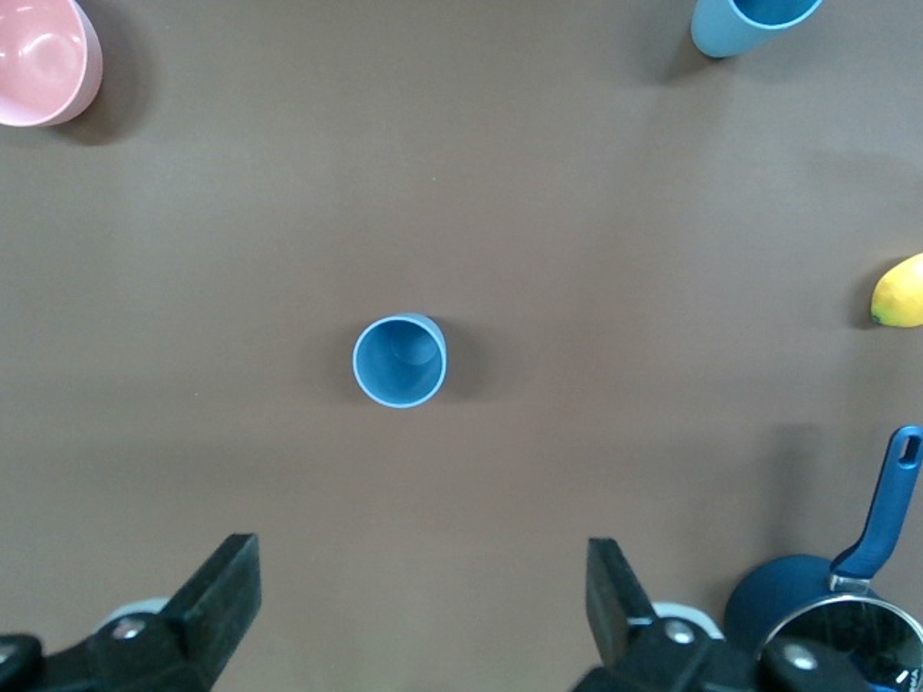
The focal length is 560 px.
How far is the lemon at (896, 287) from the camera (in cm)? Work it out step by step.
Real size ≈ 5.7 cm
Endpoints: (896, 265), (896, 326)
Apparent size = 326 − 265 = 61 px
Distance = focal length × real size / apparent size = 560 × 5.7 / 61 = 52.3 cm
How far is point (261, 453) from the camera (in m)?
0.60
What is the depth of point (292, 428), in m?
0.60
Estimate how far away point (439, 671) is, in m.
0.64
